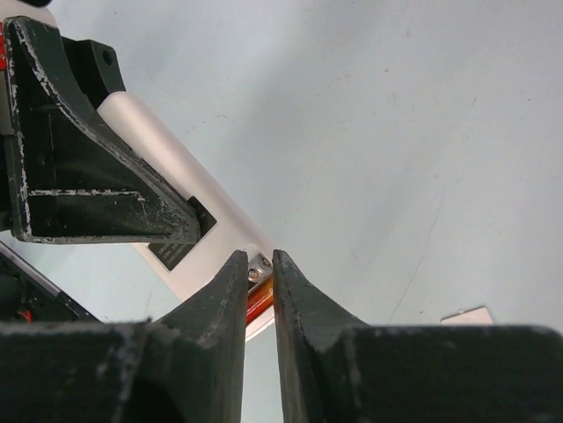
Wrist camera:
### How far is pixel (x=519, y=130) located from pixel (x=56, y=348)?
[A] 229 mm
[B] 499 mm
[B] 499 mm

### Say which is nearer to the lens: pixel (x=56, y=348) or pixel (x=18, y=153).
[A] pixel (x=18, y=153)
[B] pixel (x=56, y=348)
[B] pixel (x=56, y=348)

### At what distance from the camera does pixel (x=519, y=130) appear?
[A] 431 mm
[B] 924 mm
[A] 431 mm

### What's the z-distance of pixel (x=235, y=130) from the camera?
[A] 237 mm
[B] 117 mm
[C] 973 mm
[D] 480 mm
[D] 480 mm

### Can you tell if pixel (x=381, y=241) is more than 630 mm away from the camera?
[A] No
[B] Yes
[A] No

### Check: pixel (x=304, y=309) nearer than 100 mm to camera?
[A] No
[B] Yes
[B] Yes

